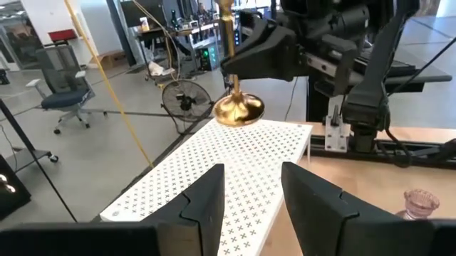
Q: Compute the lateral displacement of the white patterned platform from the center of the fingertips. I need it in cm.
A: Right: 2.8 cm.
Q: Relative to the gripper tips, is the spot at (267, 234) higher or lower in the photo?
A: Lower.
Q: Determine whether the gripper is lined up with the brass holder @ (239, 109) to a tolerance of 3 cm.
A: Yes.
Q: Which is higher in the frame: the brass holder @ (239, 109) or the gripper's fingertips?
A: The brass holder @ (239, 109).
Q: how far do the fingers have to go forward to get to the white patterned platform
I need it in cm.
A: 27.0 cm.
